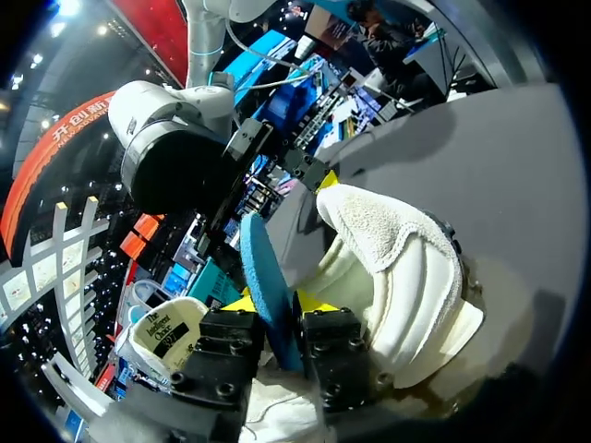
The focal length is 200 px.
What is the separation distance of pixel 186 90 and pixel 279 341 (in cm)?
35.1

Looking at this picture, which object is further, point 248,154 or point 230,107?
point 230,107

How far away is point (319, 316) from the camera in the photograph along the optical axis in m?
0.081

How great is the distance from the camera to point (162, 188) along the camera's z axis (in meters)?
0.112

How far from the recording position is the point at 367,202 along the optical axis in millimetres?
80

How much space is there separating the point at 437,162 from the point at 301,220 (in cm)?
37.5

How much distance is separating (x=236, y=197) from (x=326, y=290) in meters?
0.108

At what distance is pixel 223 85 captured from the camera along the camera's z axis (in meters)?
0.454

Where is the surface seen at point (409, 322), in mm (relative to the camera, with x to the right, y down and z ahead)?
(52, 44, 64)

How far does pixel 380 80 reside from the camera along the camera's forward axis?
3.752ft

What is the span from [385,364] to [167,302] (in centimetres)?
13.6

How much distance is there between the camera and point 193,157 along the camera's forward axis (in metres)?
0.120

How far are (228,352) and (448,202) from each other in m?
0.211

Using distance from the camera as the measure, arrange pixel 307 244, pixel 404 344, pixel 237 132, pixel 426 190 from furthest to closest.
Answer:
pixel 307 244
pixel 426 190
pixel 237 132
pixel 404 344

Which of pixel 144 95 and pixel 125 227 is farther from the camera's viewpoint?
pixel 125 227

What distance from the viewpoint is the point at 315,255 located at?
13.23 inches

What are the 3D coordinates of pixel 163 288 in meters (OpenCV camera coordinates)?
(-3.848, 2.079, 4.872)

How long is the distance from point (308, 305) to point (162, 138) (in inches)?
4.96

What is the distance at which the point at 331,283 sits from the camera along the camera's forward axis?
0.411 ft

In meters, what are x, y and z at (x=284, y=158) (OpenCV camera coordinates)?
(-0.003, -0.046, 0.138)

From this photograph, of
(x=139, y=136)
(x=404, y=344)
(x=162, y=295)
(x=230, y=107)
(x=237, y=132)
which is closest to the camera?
(x=404, y=344)

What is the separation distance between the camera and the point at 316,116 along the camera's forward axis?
7.171 feet

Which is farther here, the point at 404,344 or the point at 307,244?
the point at 307,244
